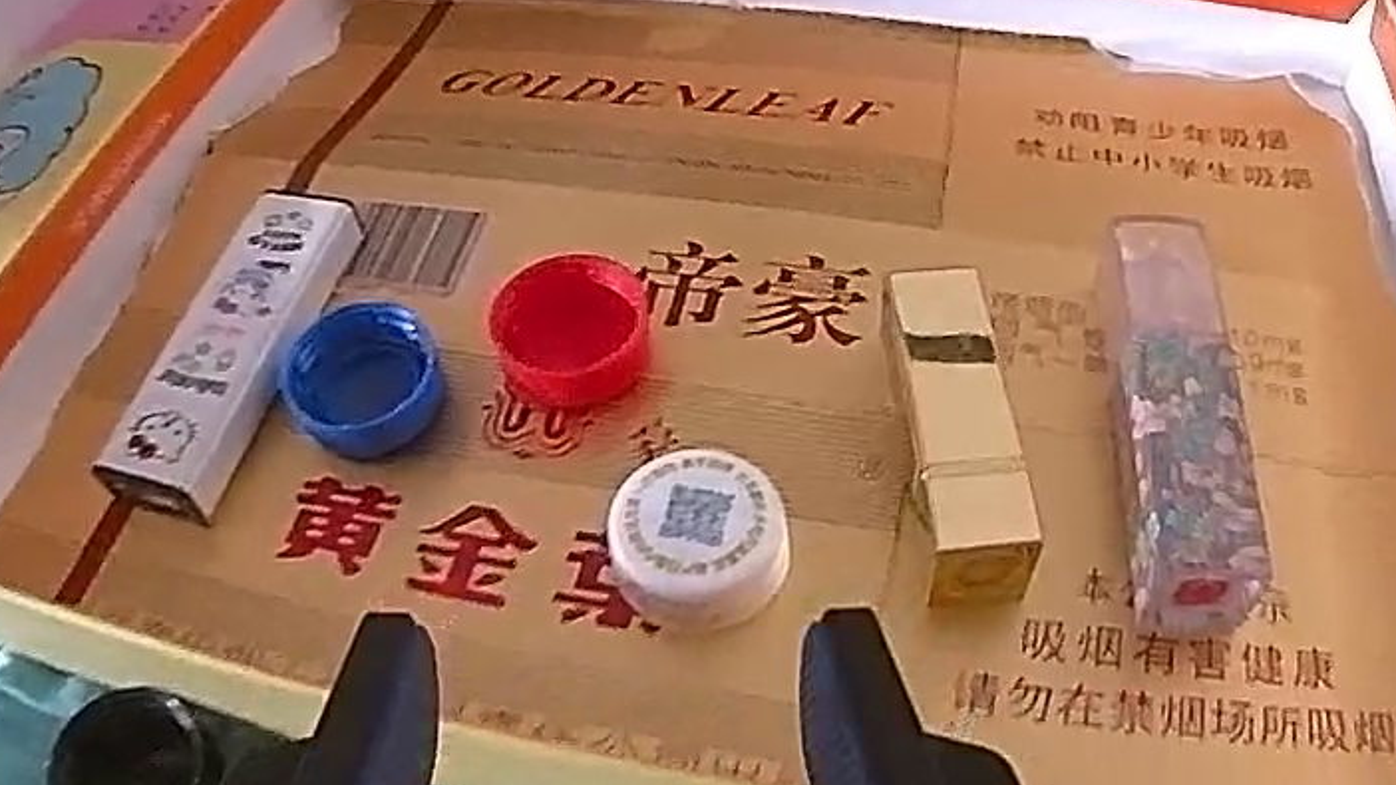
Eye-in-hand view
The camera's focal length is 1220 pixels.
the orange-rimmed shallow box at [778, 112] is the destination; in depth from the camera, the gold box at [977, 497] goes farther
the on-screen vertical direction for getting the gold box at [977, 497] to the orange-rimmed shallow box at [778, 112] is up
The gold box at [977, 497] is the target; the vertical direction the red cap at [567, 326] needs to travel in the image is down.
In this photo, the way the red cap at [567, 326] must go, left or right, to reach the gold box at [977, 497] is right.
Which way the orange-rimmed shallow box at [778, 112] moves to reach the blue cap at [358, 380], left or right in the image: left.
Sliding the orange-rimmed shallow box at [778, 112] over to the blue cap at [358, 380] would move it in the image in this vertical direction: down.
